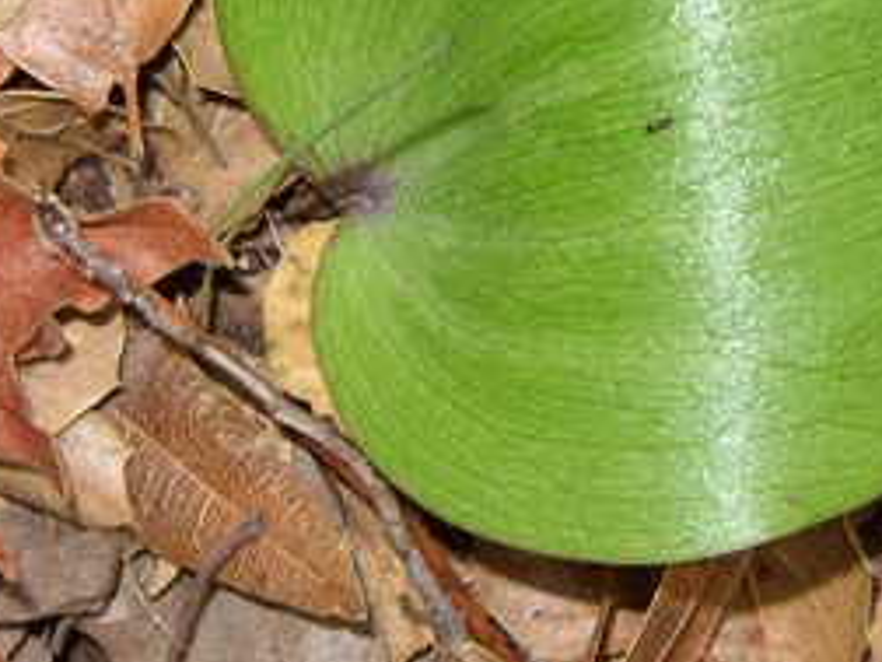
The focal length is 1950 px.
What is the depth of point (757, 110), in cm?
18.2
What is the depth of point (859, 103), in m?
0.182
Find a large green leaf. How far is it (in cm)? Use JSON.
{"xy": [722, 43], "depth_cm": 18.2}
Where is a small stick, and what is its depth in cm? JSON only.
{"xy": [264, 401], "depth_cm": 22.5}
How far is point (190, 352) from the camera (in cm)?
22.8
